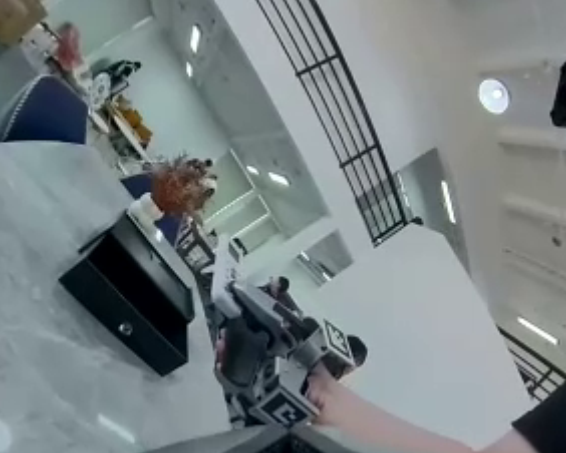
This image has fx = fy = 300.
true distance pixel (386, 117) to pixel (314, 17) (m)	1.73
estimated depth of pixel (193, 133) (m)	5.95
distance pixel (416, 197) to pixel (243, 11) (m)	4.06
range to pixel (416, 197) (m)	5.33
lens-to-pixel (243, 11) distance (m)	3.54
